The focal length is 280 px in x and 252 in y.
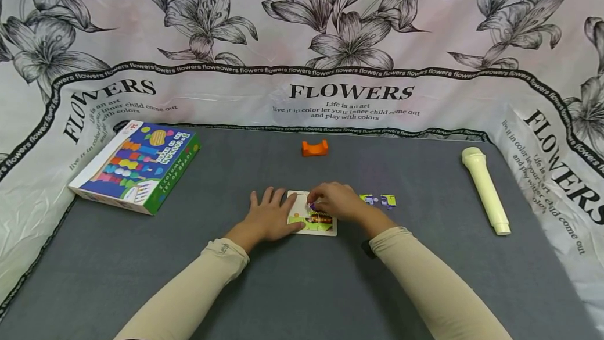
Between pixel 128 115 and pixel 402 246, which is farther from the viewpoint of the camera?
pixel 128 115

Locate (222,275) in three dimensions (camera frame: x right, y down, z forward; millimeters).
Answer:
(-112, 165, 401)

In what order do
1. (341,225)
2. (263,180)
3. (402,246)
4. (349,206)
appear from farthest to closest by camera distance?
(263,180), (341,225), (349,206), (402,246)

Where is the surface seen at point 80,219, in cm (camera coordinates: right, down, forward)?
(-45.5, 11.3, 57.9)

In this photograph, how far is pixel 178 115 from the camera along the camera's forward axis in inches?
28.93

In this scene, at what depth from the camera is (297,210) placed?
61.4 centimetres

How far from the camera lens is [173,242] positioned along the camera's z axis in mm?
566

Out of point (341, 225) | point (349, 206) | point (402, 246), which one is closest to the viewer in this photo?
point (402, 246)

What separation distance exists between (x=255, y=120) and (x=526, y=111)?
26.24 inches

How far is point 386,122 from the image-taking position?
76.9cm

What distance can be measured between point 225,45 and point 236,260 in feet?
1.538

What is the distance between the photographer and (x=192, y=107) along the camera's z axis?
2.345 ft

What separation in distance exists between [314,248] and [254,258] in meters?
0.118

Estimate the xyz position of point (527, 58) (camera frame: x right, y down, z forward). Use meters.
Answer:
(0.499, -0.272, 0.621)

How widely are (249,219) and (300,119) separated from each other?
35.5cm

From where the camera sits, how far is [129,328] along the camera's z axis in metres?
0.326

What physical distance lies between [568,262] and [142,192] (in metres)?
0.842

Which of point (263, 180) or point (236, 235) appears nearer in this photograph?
point (236, 235)

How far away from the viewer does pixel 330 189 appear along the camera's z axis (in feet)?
1.778

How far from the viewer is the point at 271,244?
569mm

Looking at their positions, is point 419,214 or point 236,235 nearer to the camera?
point 236,235

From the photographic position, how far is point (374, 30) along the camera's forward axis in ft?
1.842

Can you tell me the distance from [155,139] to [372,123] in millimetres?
549
